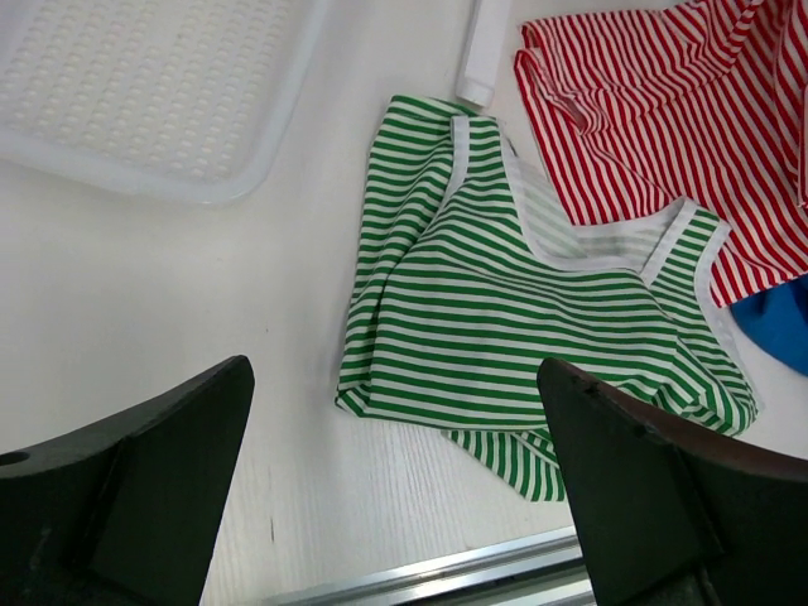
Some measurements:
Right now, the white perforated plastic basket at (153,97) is 0.342 meters from the gripper tips.
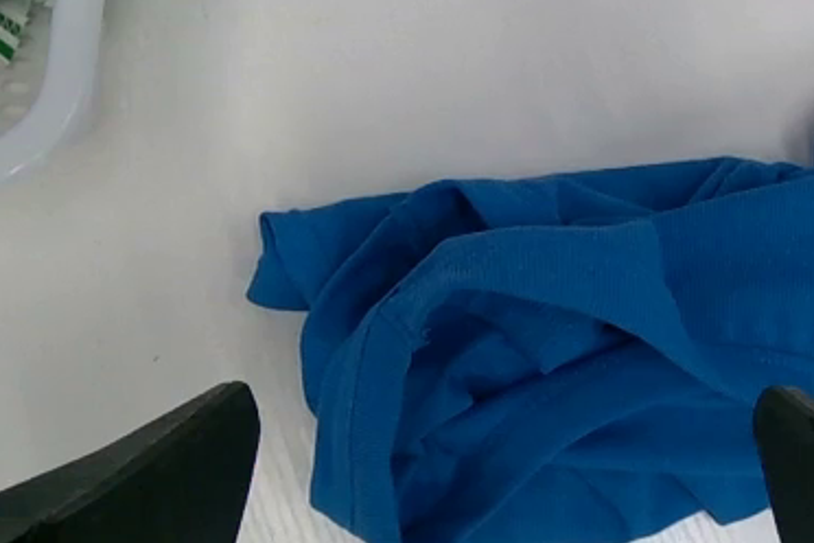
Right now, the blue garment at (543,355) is 0.165 meters from the gripper tips.
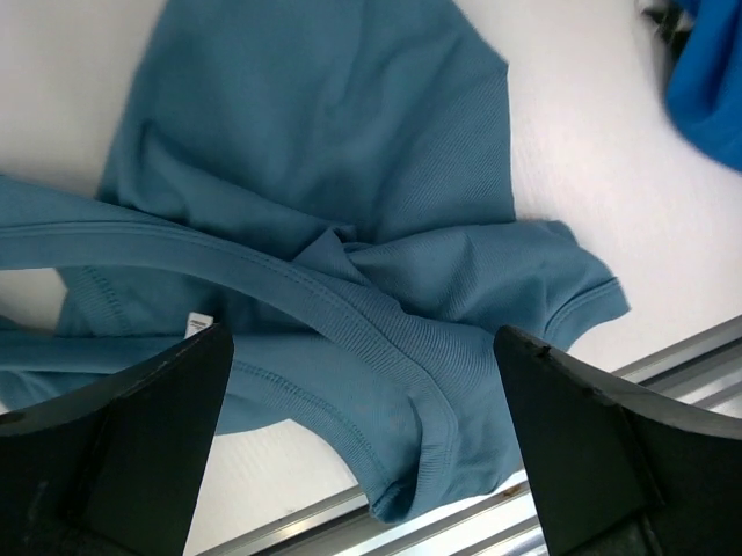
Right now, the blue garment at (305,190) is 0.097 meters from the gripper tips.
